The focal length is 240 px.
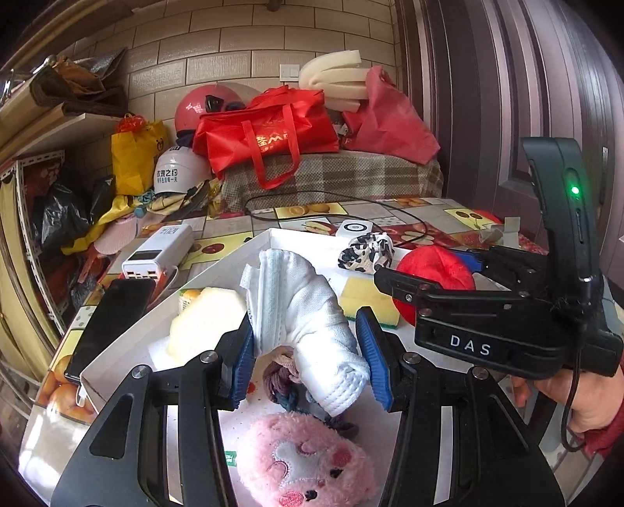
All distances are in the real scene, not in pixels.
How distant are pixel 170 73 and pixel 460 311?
112.6cm

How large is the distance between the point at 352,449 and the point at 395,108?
0.810 m

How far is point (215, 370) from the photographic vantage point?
0.071m

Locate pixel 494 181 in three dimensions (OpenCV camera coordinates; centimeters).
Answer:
(69.8, -27.5, 66.9)

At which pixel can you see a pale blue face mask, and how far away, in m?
(308, 308), 0.103 m

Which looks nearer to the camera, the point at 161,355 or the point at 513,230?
the point at 161,355

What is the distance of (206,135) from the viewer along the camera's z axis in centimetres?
54.4

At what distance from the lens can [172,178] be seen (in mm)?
625

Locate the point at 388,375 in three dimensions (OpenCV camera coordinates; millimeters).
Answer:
(27, 41, 71)

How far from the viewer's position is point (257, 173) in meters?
0.592

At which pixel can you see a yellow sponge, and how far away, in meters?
(366, 300), 0.221 meters

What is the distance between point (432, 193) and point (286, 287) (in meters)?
0.785

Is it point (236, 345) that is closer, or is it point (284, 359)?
point (236, 345)

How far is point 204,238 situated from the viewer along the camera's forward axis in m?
0.423

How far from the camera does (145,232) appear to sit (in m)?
0.435

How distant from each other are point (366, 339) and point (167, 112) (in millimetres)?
1043

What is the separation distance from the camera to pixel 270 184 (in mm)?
619

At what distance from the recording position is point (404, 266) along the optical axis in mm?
163

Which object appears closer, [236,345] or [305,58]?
[236,345]

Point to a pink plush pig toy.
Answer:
(304,463)
